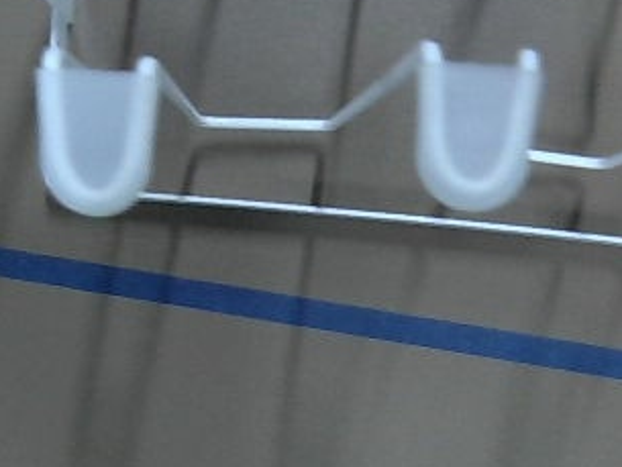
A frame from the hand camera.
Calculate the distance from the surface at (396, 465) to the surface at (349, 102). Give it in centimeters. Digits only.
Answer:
12.3
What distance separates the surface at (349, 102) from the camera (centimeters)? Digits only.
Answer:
31.9
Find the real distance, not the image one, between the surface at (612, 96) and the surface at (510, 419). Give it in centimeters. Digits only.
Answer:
11.1
